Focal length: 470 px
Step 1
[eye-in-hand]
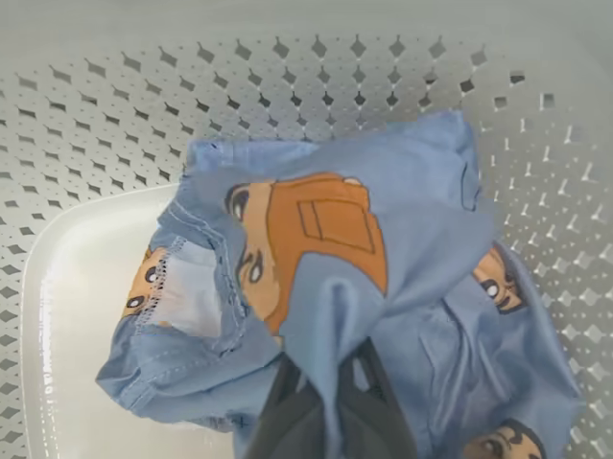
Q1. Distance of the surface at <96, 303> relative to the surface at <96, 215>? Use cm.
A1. approximately 4.0 centimeters

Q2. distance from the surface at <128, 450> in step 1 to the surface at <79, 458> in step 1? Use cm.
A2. approximately 2.3 centimeters

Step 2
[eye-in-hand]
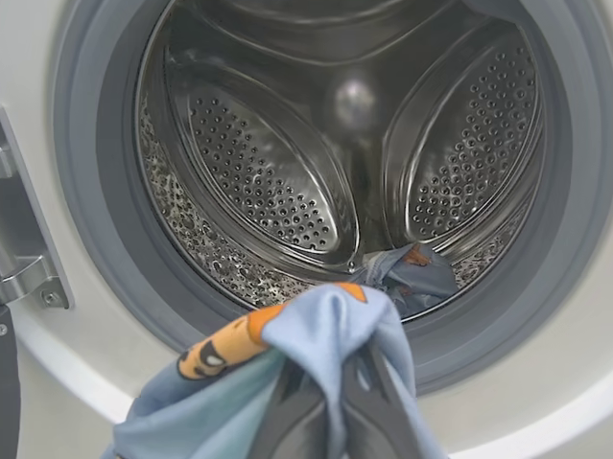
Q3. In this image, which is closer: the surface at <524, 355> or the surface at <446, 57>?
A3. the surface at <524, 355>

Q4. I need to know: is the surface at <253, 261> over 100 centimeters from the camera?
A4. no

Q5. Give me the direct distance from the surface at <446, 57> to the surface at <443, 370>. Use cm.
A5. approximately 40.6 centimeters

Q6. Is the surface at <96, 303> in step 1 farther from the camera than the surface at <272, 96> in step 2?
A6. no

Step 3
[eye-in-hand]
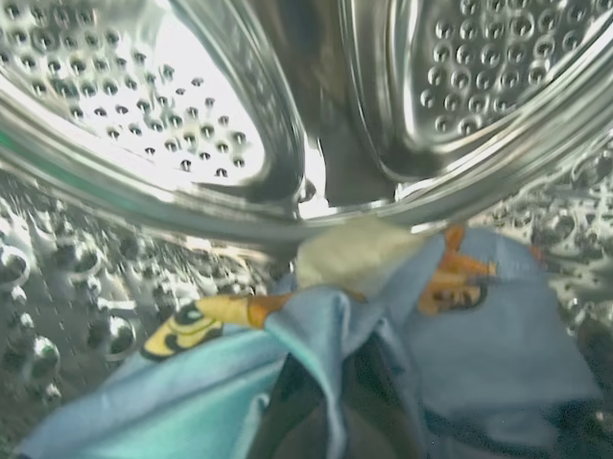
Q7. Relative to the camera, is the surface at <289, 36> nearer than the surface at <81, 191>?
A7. yes

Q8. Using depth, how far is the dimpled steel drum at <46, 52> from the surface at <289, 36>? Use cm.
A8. approximately 15.9 centimeters

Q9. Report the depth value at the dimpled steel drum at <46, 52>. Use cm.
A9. approximately 31.7 centimeters

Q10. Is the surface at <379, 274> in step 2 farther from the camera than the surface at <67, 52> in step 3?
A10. yes

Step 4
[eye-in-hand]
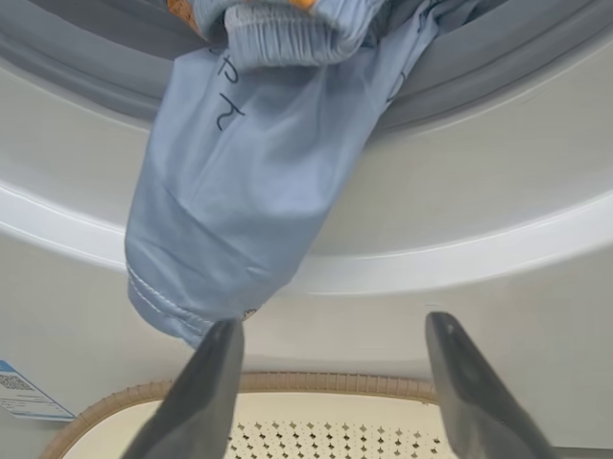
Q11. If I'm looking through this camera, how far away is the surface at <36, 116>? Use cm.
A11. approximately 23.6 centimeters

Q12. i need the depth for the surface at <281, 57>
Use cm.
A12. approximately 15.5 centimeters

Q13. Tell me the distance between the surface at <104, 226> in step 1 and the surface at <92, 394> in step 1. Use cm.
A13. approximately 7.8 centimeters

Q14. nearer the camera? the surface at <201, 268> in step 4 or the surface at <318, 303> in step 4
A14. the surface at <201, 268> in step 4

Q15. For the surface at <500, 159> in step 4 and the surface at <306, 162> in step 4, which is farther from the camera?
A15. the surface at <500, 159> in step 4

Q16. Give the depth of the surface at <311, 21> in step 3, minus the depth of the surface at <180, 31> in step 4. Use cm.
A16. 6.7 centimeters

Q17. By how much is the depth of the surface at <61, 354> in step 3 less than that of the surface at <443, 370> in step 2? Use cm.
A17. 7.7 centimeters

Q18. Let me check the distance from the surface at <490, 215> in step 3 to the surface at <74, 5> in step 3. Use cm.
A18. approximately 29.4 centimeters

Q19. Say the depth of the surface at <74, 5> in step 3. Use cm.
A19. approximately 29.6 centimeters

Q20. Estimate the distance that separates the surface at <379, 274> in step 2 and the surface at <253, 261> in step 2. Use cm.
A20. approximately 26.6 centimeters

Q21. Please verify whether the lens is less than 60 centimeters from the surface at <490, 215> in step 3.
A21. yes

